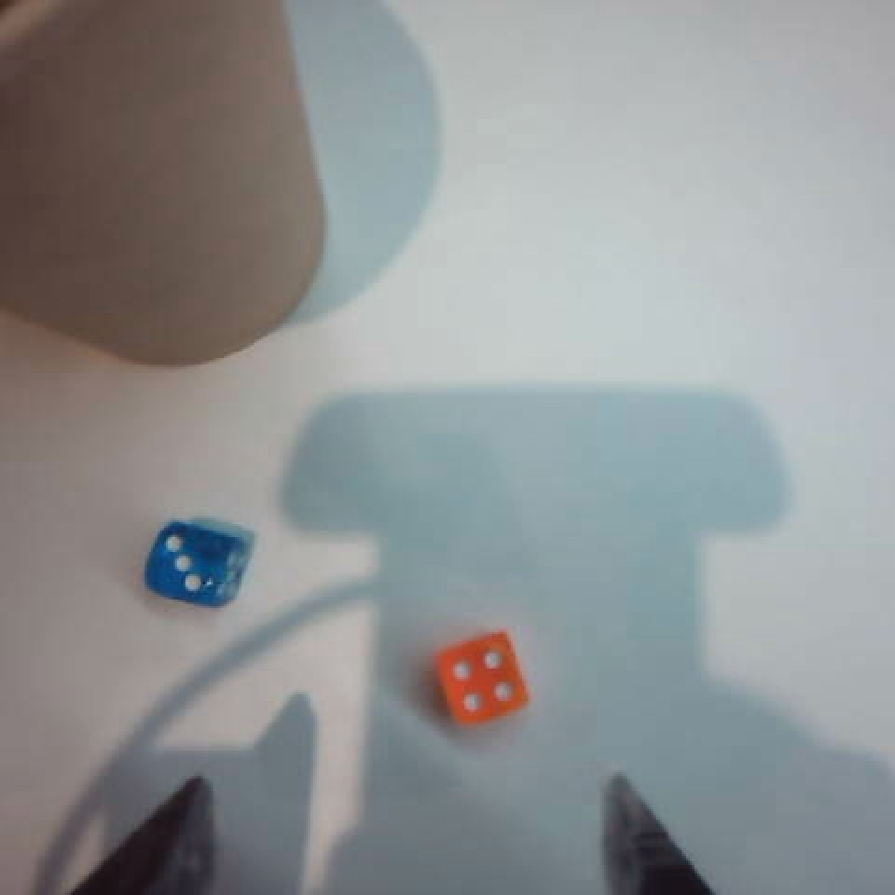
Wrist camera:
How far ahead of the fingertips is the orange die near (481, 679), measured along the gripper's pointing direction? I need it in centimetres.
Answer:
3.1 centimetres
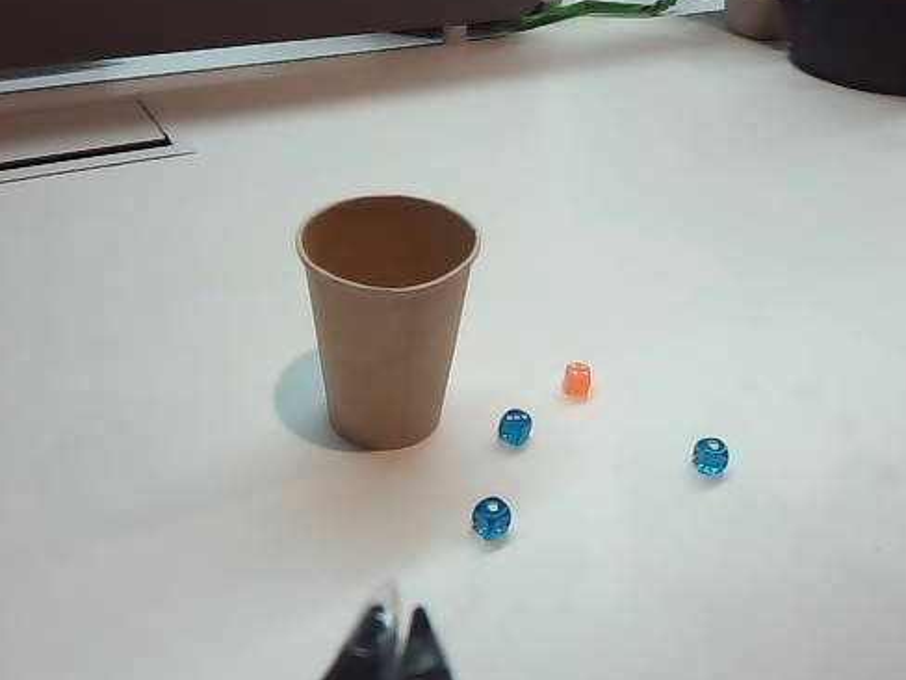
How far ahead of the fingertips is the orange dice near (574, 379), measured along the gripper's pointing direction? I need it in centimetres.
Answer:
27.7 centimetres
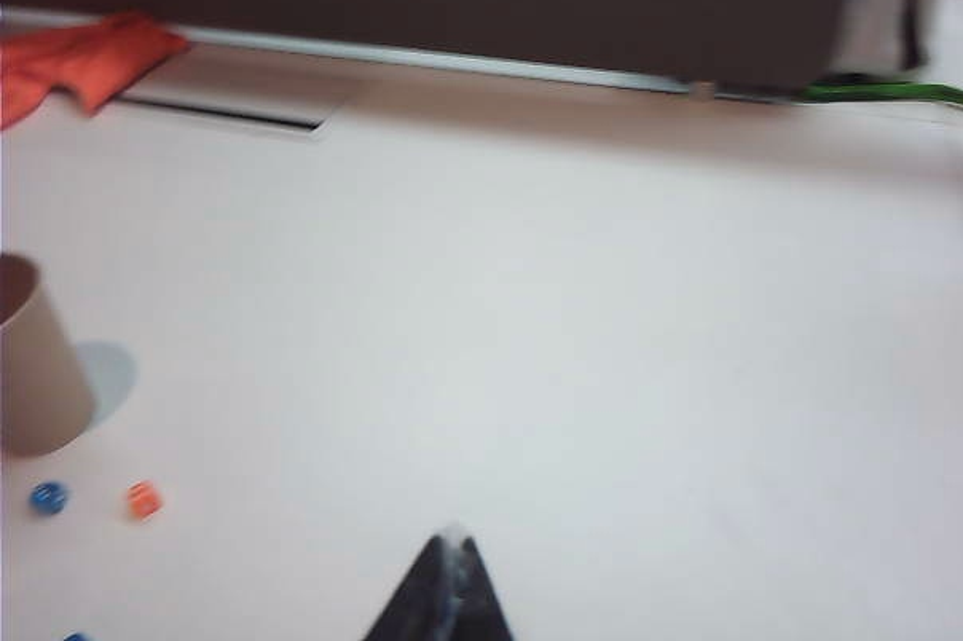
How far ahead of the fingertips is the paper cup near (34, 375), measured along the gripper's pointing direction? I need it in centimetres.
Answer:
21.0 centimetres
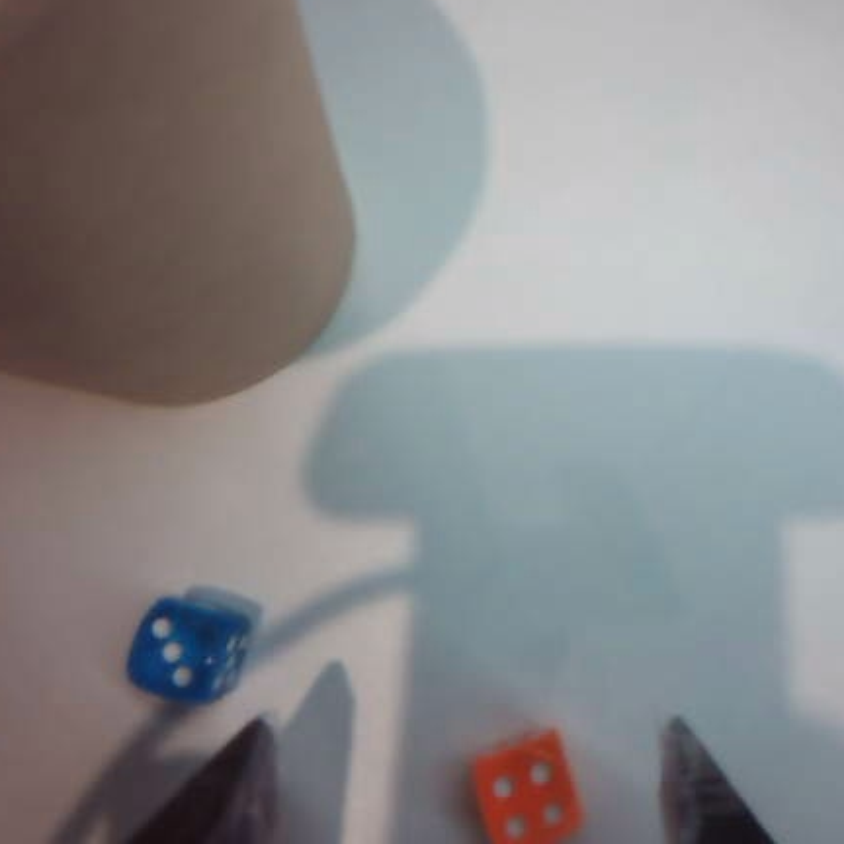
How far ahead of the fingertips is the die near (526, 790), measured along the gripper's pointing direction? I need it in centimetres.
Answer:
0.8 centimetres
